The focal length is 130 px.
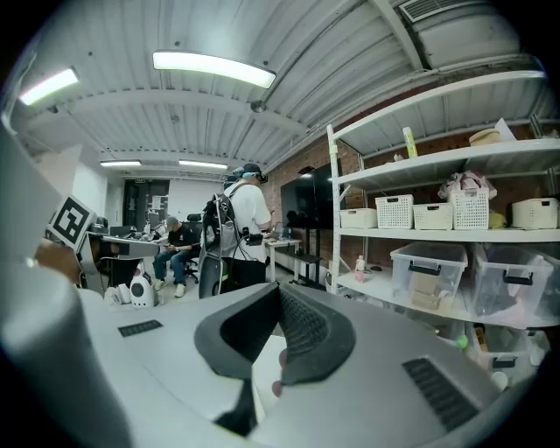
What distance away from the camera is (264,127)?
2.224 meters

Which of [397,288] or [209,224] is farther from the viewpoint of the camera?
[209,224]

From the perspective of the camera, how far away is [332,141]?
1.027m

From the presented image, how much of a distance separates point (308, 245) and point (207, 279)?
1350mm

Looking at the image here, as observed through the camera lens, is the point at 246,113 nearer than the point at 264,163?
Yes

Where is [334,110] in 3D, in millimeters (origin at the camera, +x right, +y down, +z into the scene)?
(878, -1834, 1689)

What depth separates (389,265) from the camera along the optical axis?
112.8cm

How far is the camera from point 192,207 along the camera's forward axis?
4313mm

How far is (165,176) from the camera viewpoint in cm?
352.0

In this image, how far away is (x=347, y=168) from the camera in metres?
1.576

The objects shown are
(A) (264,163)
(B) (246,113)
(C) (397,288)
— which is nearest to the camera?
(C) (397,288)

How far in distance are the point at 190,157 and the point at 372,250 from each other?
4.288 m

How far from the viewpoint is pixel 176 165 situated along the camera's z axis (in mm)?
3224

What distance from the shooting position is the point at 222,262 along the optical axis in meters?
0.829

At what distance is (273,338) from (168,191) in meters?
5.649

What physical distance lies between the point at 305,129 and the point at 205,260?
260.3 cm

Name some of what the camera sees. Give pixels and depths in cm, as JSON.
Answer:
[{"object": "backpack", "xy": [236, 232], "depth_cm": 88.5}]

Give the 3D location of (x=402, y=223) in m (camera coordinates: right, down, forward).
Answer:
(0.769, 0.007, 0.665)
